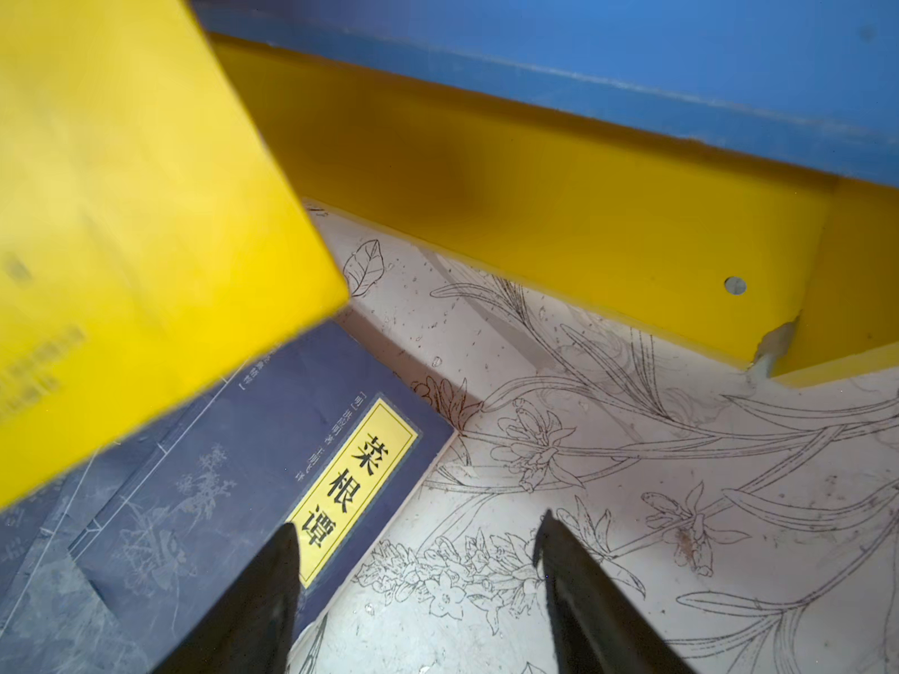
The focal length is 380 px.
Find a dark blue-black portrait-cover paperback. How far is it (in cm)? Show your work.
Location: (313, 441)
Edges: (171, 430), (346, 579)
Apparent size = √((346 − 171)² + (579 − 430)²) = 230 px
True size ≈ 12.7 cm
Distance from the camera = focal length × true size ÷ apparent size = 380 × 12.7 ÷ 230 = 21.0 cm
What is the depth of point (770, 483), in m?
0.185
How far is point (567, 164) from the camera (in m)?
0.242
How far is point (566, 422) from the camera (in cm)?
21.1
